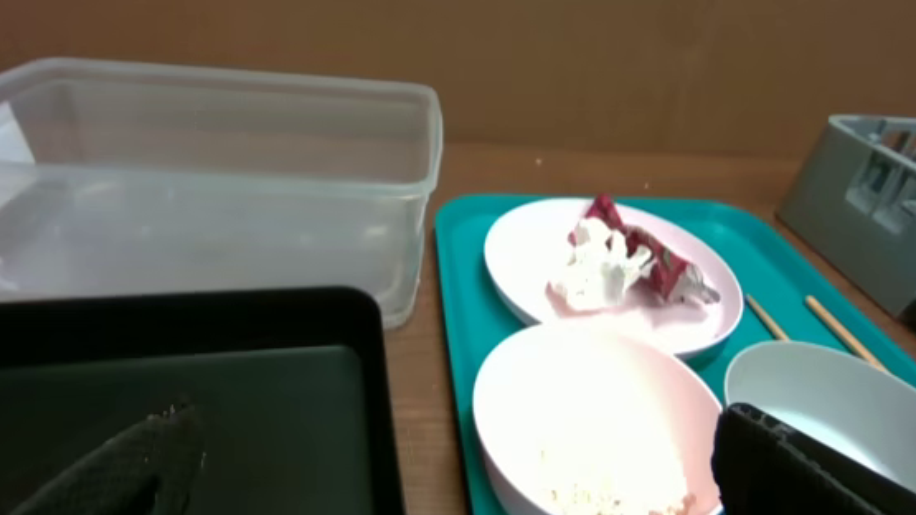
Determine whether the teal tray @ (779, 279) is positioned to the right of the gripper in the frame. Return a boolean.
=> True
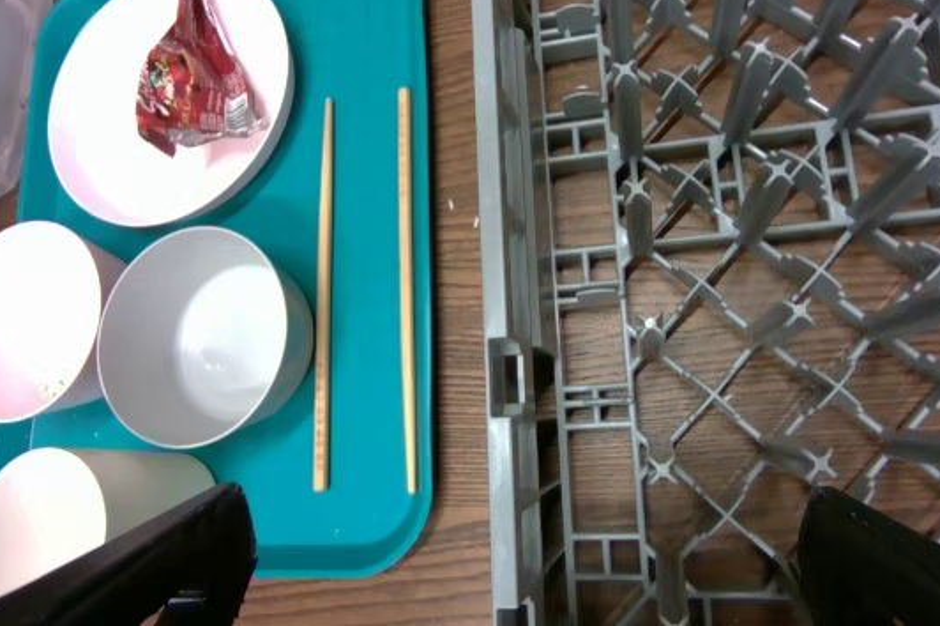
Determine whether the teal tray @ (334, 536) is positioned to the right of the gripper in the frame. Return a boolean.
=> False
